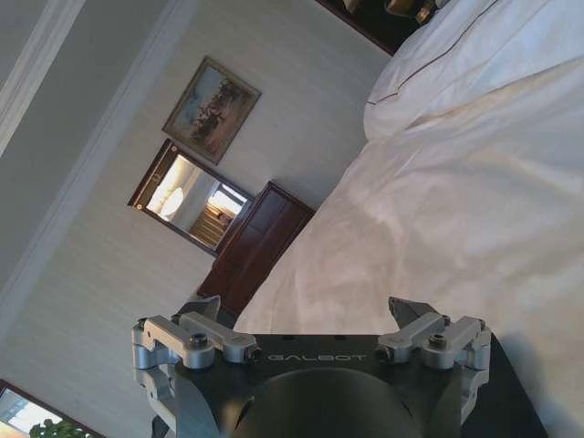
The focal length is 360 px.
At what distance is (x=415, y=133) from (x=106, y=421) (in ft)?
14.12

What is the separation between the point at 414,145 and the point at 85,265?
3.64m

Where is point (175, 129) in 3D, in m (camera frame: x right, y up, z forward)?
(-1.053, 0.871, 3.340)

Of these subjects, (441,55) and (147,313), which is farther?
(147,313)

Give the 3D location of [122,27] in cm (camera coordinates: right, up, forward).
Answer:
(-129.2, 151.9, 276.6)

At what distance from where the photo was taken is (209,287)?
10.108 ft

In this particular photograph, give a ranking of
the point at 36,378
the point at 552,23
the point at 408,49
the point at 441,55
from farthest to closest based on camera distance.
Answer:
the point at 36,378
the point at 408,49
the point at 441,55
the point at 552,23

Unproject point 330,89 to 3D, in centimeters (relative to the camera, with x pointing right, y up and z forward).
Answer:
(39.5, 122.7, 331.0)

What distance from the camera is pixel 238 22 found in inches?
127.13

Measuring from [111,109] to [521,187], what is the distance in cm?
354.8

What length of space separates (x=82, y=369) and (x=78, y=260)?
1.14 metres

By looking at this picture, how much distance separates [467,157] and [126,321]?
377.3 centimetres

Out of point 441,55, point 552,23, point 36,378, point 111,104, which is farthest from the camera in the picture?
point 36,378

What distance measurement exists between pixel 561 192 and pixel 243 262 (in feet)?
9.33

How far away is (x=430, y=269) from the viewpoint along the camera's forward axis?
1.393ft

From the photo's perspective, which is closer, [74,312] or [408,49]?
[408,49]

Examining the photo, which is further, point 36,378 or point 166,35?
point 36,378

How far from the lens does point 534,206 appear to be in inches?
12.97

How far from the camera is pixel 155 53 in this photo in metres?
3.25

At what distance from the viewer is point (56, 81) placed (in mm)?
2457

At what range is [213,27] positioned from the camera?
3.23 m

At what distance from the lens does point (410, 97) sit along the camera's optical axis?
2.785 feet

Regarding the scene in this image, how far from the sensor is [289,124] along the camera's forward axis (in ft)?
10.99
